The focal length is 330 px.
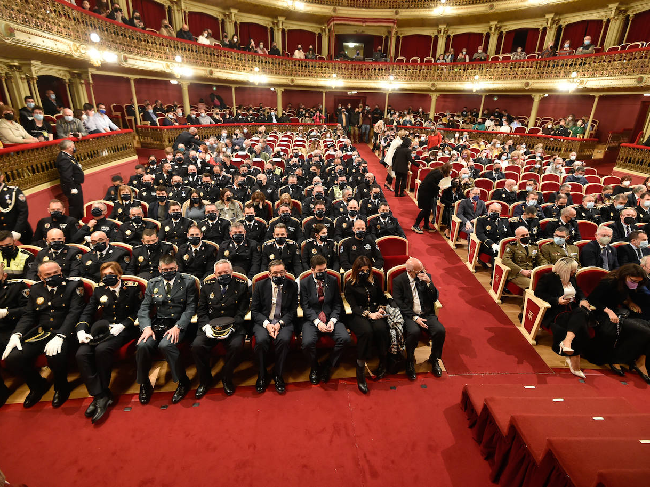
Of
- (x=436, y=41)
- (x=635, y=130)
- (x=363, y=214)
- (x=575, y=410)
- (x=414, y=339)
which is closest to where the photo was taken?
(x=575, y=410)

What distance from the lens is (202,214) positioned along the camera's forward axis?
5701 millimetres

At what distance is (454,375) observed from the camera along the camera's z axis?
342 cm

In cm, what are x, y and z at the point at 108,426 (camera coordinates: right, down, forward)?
(-187, 158, 289)

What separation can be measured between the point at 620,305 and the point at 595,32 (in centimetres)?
1686

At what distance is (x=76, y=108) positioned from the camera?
35.6 ft

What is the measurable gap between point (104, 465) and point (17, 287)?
6.71 feet

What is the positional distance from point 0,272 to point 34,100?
770cm

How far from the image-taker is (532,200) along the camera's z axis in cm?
546

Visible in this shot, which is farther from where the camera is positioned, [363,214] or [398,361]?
[363,214]

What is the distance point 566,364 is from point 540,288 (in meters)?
0.86

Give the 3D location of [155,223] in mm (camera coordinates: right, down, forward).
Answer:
(-2627, -313, 5189)

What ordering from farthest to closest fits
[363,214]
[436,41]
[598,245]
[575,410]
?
1. [436,41]
2. [363,214]
3. [598,245]
4. [575,410]

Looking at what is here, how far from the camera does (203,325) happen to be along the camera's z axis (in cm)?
325

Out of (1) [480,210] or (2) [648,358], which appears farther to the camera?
(1) [480,210]

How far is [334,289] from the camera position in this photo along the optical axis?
11.8 feet

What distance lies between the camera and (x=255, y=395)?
10.5ft

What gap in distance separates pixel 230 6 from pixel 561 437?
19.8 m

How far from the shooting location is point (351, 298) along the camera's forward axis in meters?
3.59

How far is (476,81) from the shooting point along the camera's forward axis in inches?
590

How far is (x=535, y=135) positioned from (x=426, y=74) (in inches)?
261

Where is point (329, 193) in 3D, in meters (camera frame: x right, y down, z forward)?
(0.10, -1.05, 6.83)

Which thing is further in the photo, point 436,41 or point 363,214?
point 436,41
